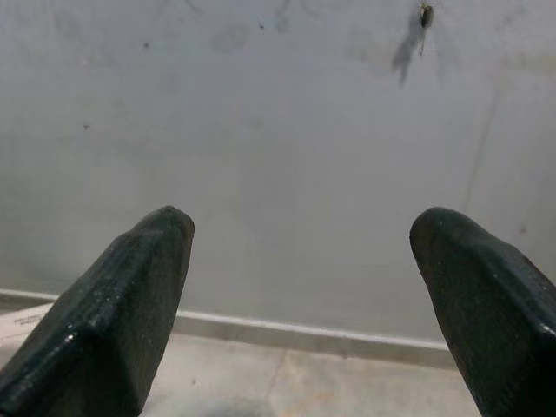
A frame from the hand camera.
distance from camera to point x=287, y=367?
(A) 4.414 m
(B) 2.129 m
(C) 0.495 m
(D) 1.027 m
D
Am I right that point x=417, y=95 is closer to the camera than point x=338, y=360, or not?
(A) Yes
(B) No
A
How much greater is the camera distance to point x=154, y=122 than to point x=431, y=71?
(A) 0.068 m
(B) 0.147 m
B
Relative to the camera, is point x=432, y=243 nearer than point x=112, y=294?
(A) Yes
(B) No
B
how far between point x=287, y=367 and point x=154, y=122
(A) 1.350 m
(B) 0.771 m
B
